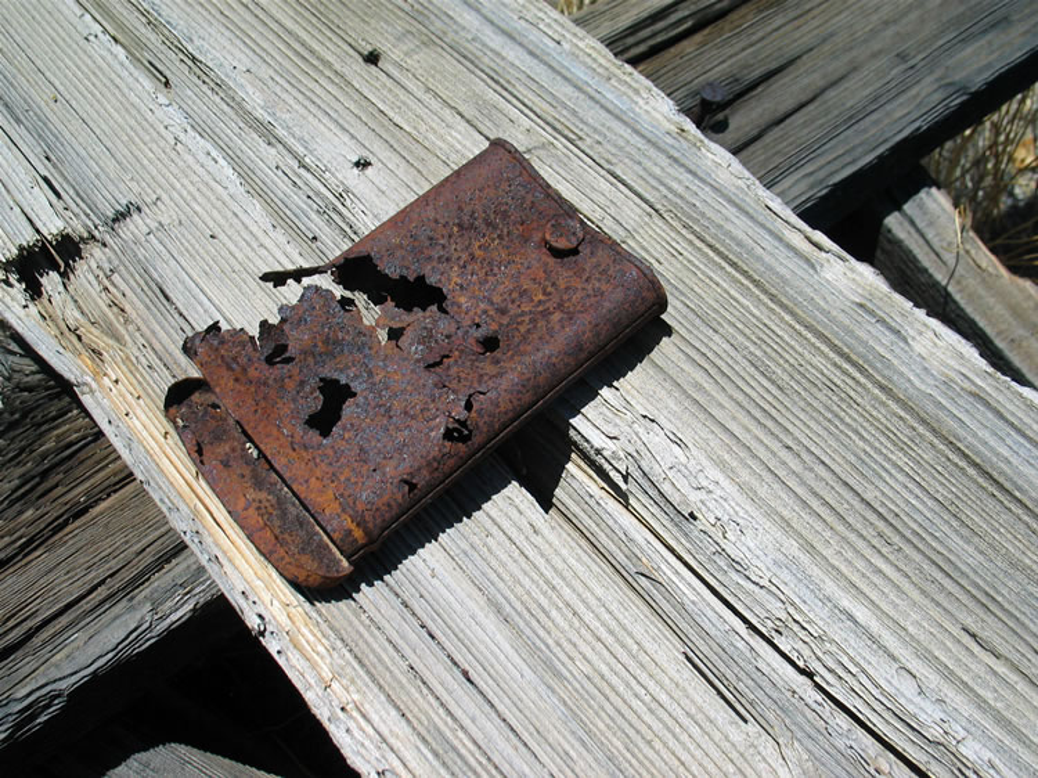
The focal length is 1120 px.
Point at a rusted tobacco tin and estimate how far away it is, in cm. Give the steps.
Position in the image: (403, 373)
Edges: (220, 497), (590, 227)
Size in the image = sqrt((590 - 220)^2 + (497 - 227)^2) = 458 px
Physical size ≈ 10.3 cm
Distance from the camera = focal length * physical size / size in the image = 1120 * 10.3 / 458 = 25.2 cm
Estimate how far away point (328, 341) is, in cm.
25.4
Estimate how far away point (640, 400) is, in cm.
26.2
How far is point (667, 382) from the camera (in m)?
0.26
